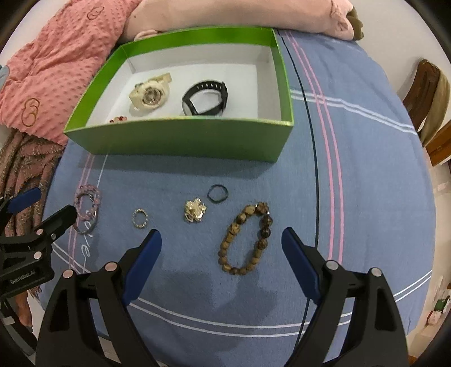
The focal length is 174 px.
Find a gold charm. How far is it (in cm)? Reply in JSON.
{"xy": [194, 211], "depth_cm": 16.9}
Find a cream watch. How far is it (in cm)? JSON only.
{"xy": [150, 93], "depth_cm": 20.5}
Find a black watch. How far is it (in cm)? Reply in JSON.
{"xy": [205, 97], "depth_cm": 22.8}
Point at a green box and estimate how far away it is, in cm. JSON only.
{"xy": [180, 140], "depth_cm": 16.7}
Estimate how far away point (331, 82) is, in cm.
23.3
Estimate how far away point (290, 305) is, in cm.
14.3
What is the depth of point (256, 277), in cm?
15.7
